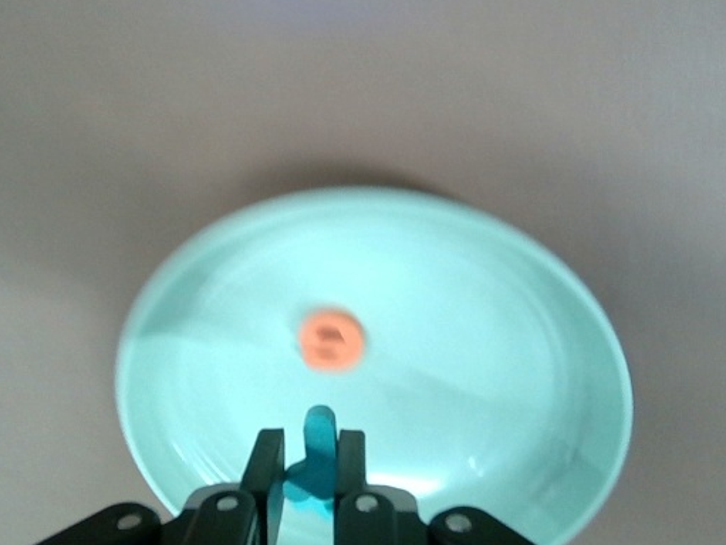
[request] Depth to the green plate @ [516, 348], please. [m] A rough figure will do. Just the number.
[reply] 0.22
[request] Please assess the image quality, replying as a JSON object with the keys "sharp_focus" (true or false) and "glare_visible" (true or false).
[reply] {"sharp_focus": false, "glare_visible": true}
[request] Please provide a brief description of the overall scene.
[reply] A pale mint-green plate rests on a plain greyish surface, with a small orange piece lying on it. In the foreground, a black two-fingered gripper holds a small teal piece over the near part of the plate.
[request] Which one is closer up, the teal letter @ [318, 432] or the spot at pixel [0, 27]?
[reply] teal letter @ [318, 432]
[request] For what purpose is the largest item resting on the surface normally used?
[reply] It is a plate or shallow dish, normally used for holding or serving food.
